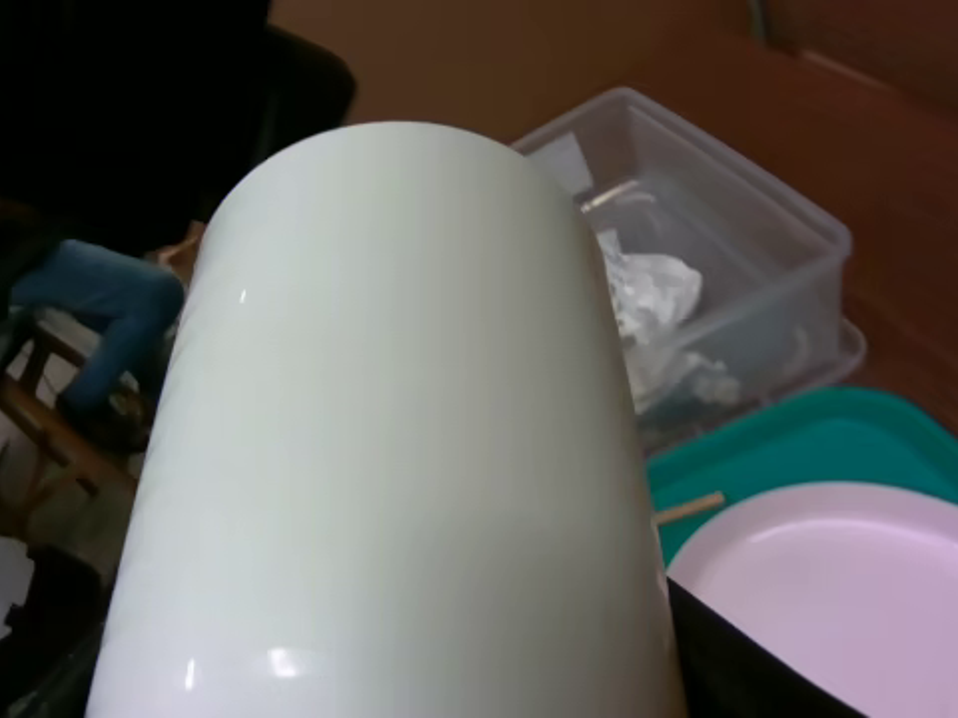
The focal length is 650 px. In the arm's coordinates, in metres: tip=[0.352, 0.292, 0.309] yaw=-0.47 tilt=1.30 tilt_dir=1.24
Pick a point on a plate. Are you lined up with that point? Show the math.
Plate: at (871, 581)
Spot straight below the gripper: (387, 593)
Error right in the picture ~ 0.126 m
Error up in the picture ~ 0.122 m
Picture right, in the arm's axes = (cos(yaw), sin(yaw)) = (cos(-0.47), sin(-0.47)) = (0.892, -0.453)
Picture up, in the arm's axes = (-sin(yaw), cos(yaw)) = (0.453, 0.892)
Move = error right * picture right + error up * picture up = 0.126 * (0.892, -0.453) + 0.122 * (0.453, 0.892) = (0.168, 0.052) m
New position = tip + move = (0.352, 0.292) + (0.168, 0.052) = (0.520, 0.344) m
Length of the move = sqrt(0.168**2 + 0.052**2) = 0.176 m
Lined up (within 0.02 m)? 0.176 >= 0.02, so no
